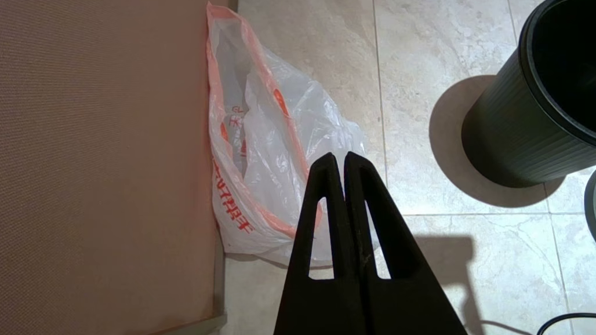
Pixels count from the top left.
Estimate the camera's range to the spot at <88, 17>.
That's 257 millimetres.

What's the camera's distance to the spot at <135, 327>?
Roughly 314 millimetres.

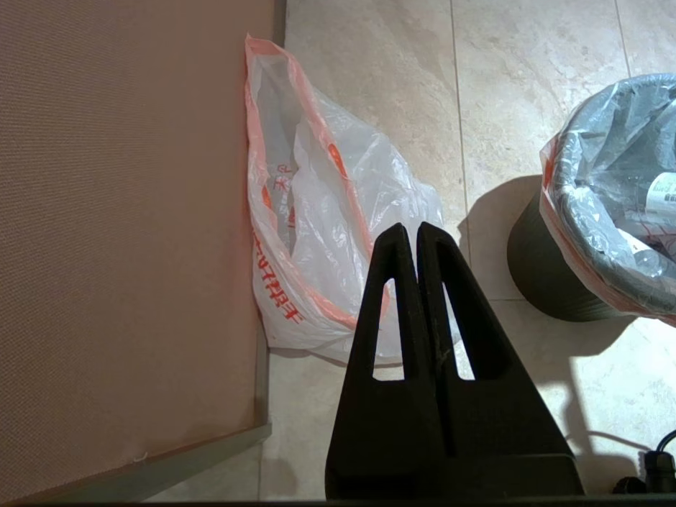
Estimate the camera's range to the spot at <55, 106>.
That's 226 millimetres.

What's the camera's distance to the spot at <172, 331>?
Roughly 345 millimetres.

